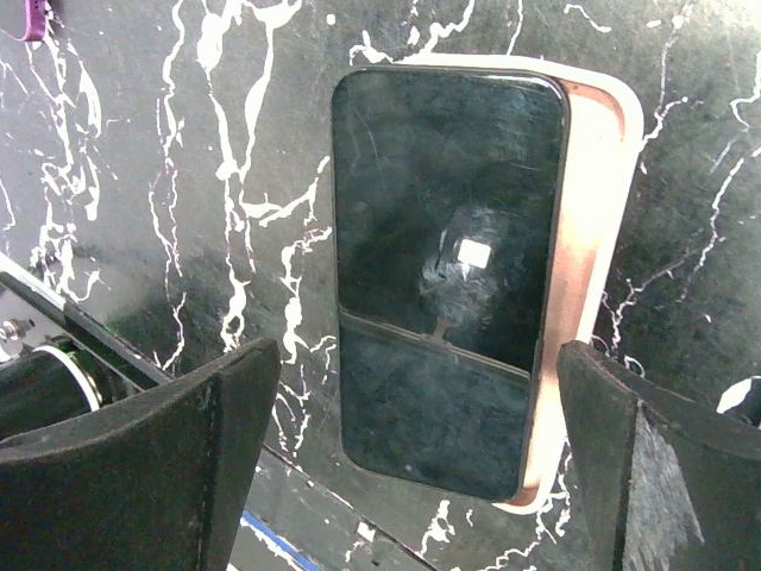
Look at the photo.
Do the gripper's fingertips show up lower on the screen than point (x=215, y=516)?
no
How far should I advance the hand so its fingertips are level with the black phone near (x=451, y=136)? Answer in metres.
0.042
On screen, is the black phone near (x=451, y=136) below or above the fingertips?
above
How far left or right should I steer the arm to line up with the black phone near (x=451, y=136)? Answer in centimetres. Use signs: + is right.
+1.1
